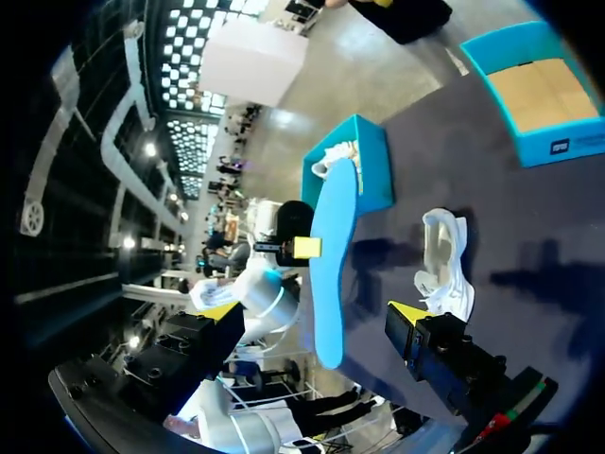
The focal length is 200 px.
> Could you estimate how far point column 197, row 182 is from the camera? Roughly is fine. Answer in a sentence.
In this image, the depth of point column 197, row 182 is roughly 22 ft.
> How far is point column 306, row 392 from point column 197, row 182? Roughly is fine. Reply in plain English.
Straight-line distance, point column 306, row 392 to point column 197, row 182: 26 ft.
> Compare the depth of point column 306, row 392 and point column 170, row 129; which is closer to the camera? Answer in a sentence.
Comparing point column 306, row 392 and point column 170, row 129, the smaller distance from the camera belongs to point column 306, row 392.
> What's the depth of point column 300, row 110 in this frame? Roughly is fine. Answer in a sentence.
From the viewpoint of this photo, point column 300, row 110 is 12 ft away.
